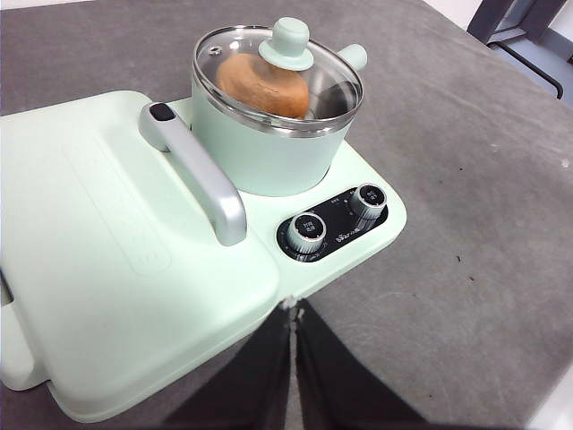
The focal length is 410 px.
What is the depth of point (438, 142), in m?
0.613
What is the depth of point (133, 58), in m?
0.562
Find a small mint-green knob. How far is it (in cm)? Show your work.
Location: (285, 51)
Edges: (260, 43), (306, 43)
Apparent span = 306 - 260 = 46 px
Actual span ≈ 4.2 cm
Distance = focal length * actual span / apparent span = 410 * 4.2 / 46 = 37.4 cm
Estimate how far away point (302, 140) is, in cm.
34.3
